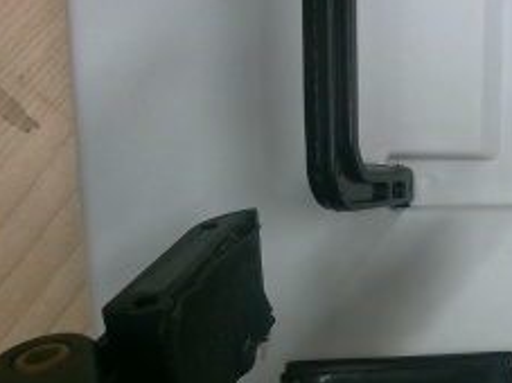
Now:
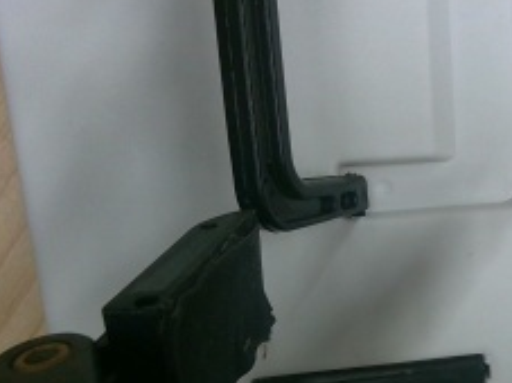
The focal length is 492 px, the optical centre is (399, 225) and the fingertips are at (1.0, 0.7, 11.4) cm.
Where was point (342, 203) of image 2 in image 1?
[393, 192]
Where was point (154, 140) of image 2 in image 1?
[213, 120]
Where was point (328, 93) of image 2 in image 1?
[383, 86]
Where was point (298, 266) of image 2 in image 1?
[344, 252]
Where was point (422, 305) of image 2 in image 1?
[459, 299]
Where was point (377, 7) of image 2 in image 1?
[437, 8]
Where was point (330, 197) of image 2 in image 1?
[384, 184]
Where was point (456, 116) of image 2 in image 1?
[503, 116]
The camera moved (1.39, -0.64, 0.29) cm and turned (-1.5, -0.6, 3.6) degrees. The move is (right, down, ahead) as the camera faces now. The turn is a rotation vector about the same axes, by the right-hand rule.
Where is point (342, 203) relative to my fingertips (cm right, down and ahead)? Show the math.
Same point in image 1: (393, 192)
Lens distortion: small
With the camera's turn undone = (393, 192) rotated by (1.5, 0.6, -3.6) degrees = (396, 179)
Shift in x = 396 - 342 = 54 px
Pixels from centre = 396 - 399 = -3 px
Depth = (focal length * move right - pixels from centre * move ahead) / shift = (492 * 1.39 - (-3) * 0.29) / 54 = (683.88 - (-0.87)) / 54 = 684.75 / 54 = 12.7 cm
Right of the camera = (x - centre x) * depth / focal length = (342 - 399) * 12.7 / 492 = -1.5 cm
Down from the camera = (y - centre y) * depth / focal length = (203 - 225) * 12.7 / 492 = -0.6 cm
From the fingertips = (right, down, depth) - fingertips = (-1.5, -0.6, 12.7) - (1.0, 0.7, 11.4) = (-2.5, -1.3, 1.3) cm
Between the fingers? no
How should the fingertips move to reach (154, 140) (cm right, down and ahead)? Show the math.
Same point in image 1: (213, 120)
Lens distortion: small
With the camera's turn undone = (213, 120) rotated by (1.5, 0.6, -3.6) degrees = (211, 119)
Shift in x = 211 - 154 = 57 px
Pixels from centre = 211 - 399 = -188 px
Depth = (focal length * move right - pixels from centre * move ahead) / shift = (492 * 1.39 - (-188) * 0.29) / 57 = (683.88 - (-54.52)) / 57 = 738.4 / 57 = 13.0 cm
Right of the camera = (x - centre x) * depth / focal length = (154 - 399) * 13.0 / 492 = -6.5 cm
Down from the camera = (y - centre y) * depth / focal length = (140 - 225) * 13.0 / 492 = -2.2 cm
From the fingertips = (right, down, depth) - fingertips = (-6.5, -2.2, 13.0) - (1.0, 0.7, 11.4) = (-7.5, -2.9, 1.6) cm
Between the fingers? no
